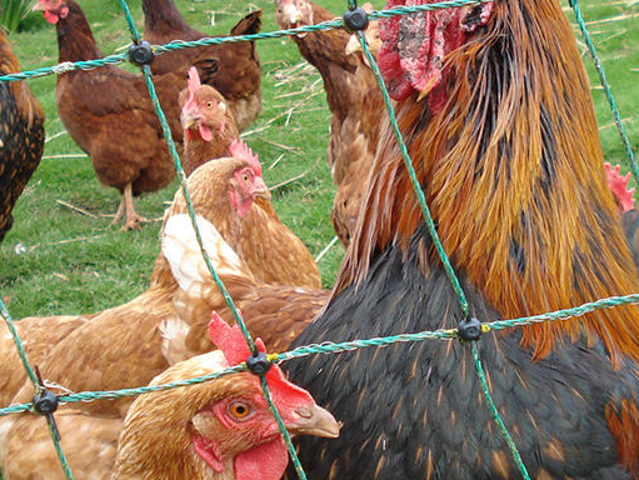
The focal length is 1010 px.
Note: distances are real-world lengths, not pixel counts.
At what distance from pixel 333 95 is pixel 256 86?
1.61 meters

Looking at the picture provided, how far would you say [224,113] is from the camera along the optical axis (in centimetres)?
543

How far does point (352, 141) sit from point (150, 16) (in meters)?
2.77

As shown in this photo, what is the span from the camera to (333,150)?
5.80 metres

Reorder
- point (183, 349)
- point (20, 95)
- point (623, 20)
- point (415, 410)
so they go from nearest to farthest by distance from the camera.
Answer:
point (415, 410), point (183, 349), point (20, 95), point (623, 20)

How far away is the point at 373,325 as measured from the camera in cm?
228

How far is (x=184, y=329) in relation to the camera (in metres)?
3.52

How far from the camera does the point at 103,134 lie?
266 inches

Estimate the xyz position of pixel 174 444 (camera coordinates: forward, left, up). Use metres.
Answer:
(2.35, 0.33, -0.46)

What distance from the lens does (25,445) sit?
3.58 meters

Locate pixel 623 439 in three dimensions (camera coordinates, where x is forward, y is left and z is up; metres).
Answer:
(2.14, -0.65, -0.42)

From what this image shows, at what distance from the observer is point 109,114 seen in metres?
6.80

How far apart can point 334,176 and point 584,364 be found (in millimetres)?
3584

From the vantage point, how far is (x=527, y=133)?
2225 mm

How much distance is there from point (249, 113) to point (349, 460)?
213 inches

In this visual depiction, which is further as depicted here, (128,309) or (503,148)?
(128,309)

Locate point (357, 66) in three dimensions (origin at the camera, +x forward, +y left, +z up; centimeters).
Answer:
(554, -21, 96)

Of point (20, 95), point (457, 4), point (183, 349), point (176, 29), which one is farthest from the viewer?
point (176, 29)

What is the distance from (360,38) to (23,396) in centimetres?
222

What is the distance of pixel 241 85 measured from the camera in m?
7.10

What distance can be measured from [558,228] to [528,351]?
28cm

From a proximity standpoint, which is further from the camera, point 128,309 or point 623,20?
point 623,20

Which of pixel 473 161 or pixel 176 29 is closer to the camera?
pixel 473 161
